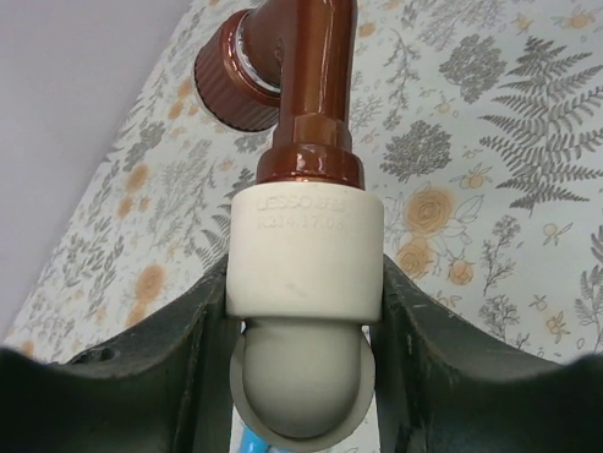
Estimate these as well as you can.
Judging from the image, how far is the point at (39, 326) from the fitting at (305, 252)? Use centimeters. My estimate is 62.2cm.
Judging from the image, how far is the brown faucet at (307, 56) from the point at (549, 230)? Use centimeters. My estimate is 25.9cm.
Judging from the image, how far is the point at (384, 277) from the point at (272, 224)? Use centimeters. My estimate is 3.4cm.
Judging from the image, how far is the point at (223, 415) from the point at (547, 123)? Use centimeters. My estimate is 32.9cm.
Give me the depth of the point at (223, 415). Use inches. I'd say 4.5in.
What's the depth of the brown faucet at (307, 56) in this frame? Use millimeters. 118mm or so.
